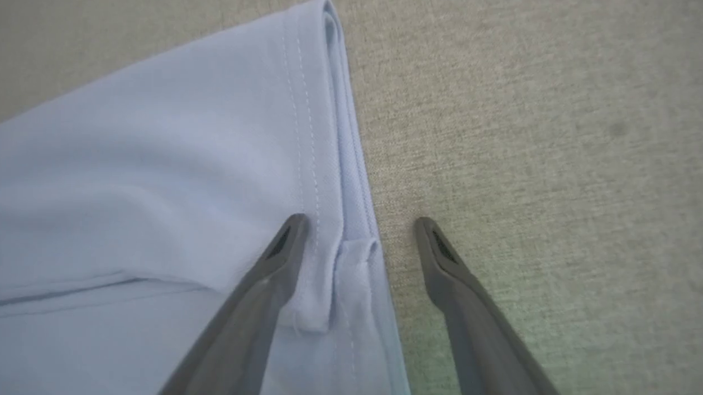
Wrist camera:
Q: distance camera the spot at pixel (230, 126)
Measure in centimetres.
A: 11.7
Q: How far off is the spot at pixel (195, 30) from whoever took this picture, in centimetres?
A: 13.9
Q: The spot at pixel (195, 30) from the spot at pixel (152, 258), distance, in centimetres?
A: 11.5
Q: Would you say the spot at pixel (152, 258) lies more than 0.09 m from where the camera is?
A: Yep
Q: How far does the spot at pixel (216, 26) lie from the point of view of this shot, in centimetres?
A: 13.6
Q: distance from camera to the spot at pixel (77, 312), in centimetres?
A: 12.6
